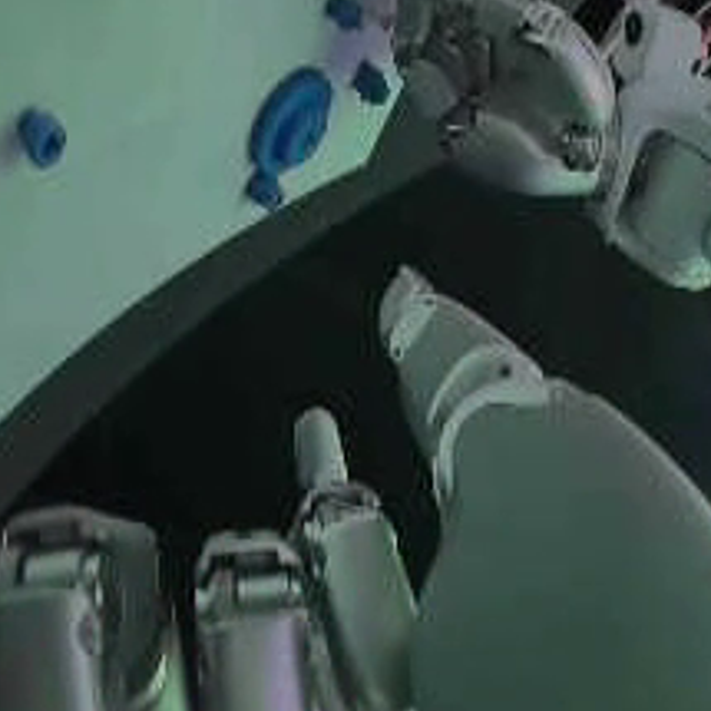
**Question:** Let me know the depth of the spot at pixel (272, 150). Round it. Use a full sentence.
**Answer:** The distance from the camera to the spot at pixel (272, 150) is 0.28 m.

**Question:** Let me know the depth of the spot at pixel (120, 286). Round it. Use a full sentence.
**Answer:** The distance from the camera to the spot at pixel (120, 286) is 0.25 m.

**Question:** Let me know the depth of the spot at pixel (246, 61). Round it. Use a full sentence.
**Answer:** The distance from the camera to the spot at pixel (246, 61) is 0.21 m.

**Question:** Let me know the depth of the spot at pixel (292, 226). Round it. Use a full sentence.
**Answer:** The distance from the camera to the spot at pixel (292, 226) is 0.42 m.

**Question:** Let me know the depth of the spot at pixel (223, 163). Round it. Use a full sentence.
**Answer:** The distance from the camera to the spot at pixel (223, 163) is 0.26 m.

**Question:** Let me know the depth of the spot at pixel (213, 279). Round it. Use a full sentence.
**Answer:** The distance from the camera to the spot at pixel (213, 279) is 0.36 m.

